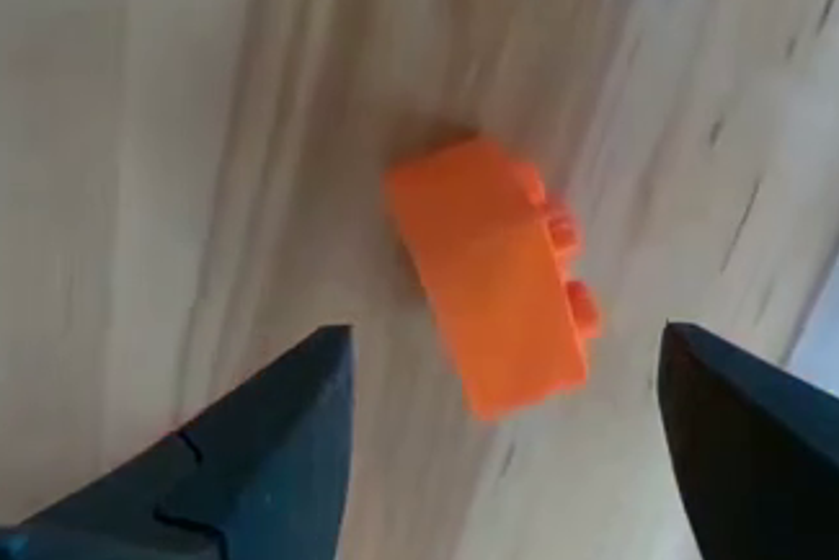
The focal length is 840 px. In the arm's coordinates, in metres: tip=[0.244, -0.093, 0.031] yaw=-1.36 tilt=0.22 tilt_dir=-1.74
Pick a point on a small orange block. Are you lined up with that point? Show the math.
Small orange block: at (494, 277)
Spot straight below the gripper: (487, 300)
Error right in the picture ~ 0.001 m
Error up in the picture ~ 0.004 m
Picture right, in the arm's axes = (cos(yaw), sin(yaw)) = (cos(-1.36), sin(-1.36)) = (0.209, -0.978)
Picture up, in the arm's axes = (-sin(yaw), cos(yaw)) = (0.978, 0.209)
Move = error right * picture right + error up * picture up = 0.001 * (0.209, -0.978) + 0.004 * (0.978, 0.209) = (0.004, 0.000) m
Target = tip + move = (0.244, -0.093) + (0.004, 0.000) = (0.248, -0.093) m
Distance to move = sqrt(0.004**2 + 0.000**2) = 0.004 m
Lined up (within 0.02 m)? 0.004 < 0.02, so yes
